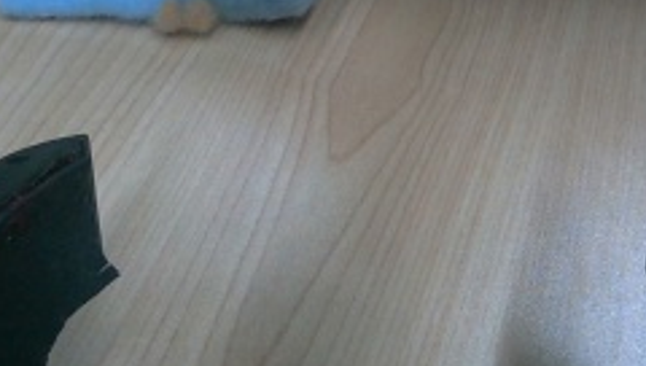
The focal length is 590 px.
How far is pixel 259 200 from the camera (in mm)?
140

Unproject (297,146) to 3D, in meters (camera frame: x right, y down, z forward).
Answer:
(-0.007, -0.009, 0.148)

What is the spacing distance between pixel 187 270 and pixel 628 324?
0.093 m

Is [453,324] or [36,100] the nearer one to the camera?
[453,324]

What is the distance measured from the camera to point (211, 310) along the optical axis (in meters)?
0.127

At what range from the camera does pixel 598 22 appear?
6.50 inches

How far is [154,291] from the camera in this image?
0.130 m

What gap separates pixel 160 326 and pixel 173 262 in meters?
0.015

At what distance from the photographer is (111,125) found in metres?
0.156

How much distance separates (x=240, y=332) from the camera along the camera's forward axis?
0.124m

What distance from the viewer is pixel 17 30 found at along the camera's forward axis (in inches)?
7.06

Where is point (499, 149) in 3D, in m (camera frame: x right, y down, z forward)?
(0.043, -0.008, 0.144)

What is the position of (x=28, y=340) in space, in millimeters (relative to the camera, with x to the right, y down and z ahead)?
(-37, 20, 74)

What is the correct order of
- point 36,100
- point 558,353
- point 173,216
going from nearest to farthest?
point 558,353, point 173,216, point 36,100

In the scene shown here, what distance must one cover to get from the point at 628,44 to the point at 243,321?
4.99 inches

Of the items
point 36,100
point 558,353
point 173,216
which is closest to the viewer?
point 558,353

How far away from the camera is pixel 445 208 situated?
0.446ft

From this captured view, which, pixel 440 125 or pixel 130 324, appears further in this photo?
pixel 440 125

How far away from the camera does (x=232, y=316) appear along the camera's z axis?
0.412ft

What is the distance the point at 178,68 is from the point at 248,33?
0.076 ft

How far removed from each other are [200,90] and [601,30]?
0.114 meters

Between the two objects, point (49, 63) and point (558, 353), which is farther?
point (49, 63)

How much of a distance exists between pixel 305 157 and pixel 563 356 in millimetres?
72
